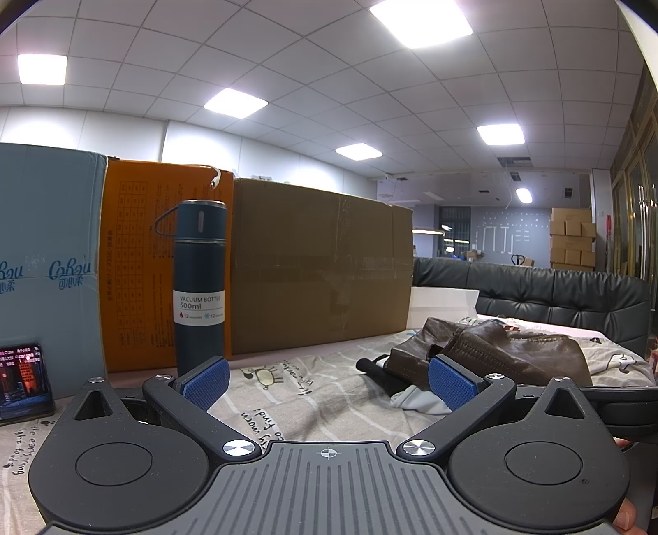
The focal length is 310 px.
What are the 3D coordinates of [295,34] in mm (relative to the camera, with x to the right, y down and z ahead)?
(-300, -1937, 1805)

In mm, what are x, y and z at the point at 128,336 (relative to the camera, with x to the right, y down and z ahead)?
(-265, 69, 329)

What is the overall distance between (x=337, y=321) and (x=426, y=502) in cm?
49.5

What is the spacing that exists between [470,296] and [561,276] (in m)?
0.974

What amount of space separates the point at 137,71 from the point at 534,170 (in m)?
5.464

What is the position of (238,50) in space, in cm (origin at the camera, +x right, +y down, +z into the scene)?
(-82.3, -199.4, 198.1)

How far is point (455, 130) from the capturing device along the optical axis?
10.796 ft

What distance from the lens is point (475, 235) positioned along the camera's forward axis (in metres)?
5.876

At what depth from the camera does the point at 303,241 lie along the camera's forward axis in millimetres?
487

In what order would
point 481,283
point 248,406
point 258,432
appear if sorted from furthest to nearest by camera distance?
point 481,283
point 248,406
point 258,432

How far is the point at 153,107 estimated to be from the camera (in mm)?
2854

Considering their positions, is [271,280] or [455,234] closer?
[271,280]

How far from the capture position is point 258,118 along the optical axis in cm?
347.1

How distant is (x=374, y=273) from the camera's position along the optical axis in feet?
1.907

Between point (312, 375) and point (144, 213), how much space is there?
29.6cm

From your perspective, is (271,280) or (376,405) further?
(271,280)

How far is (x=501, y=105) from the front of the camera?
243.3 cm

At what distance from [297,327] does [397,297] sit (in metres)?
0.233

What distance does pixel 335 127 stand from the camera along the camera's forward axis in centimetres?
371.3

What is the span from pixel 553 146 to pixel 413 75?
87.72 inches

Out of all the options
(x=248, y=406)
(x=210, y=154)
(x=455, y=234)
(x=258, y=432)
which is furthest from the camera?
(x=455, y=234)

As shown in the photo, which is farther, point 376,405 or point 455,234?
point 455,234

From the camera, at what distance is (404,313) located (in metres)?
0.640
